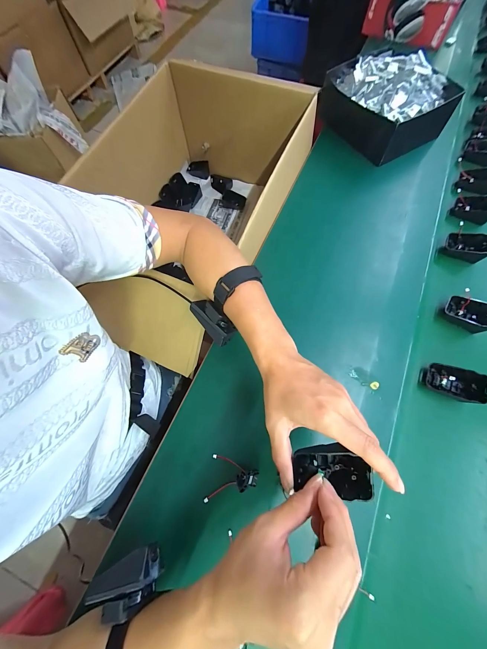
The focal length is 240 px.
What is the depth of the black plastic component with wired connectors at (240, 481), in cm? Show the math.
Edges: (216, 454), (206, 504)
Actual size: about 6.8 cm
Size in the image = sqrt((216 - 206)^2 + (504 - 454)^2) = 51 px
Depth = focal length * actual size / size in the image = 240 * 6.8 / 51 = 32.0 cm
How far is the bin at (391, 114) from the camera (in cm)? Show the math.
Edges: (343, 62), (435, 139)
Actual size: about 26.8 cm
Size in the image = sqrt((435 - 343)^2 + (139 - 62)^2) = 120 px
Depth = focal length * actual size / size in the image = 240 * 26.8 / 120 = 53.6 cm
